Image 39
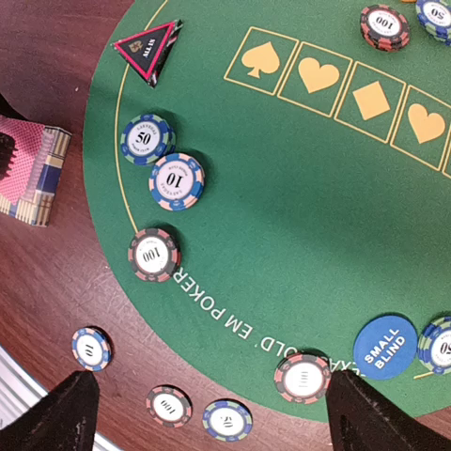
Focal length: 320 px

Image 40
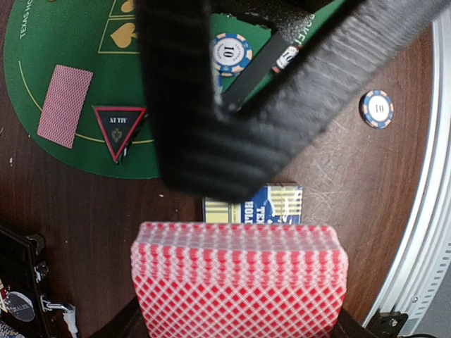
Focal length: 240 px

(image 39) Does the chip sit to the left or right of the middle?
right

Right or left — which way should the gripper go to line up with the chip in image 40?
right

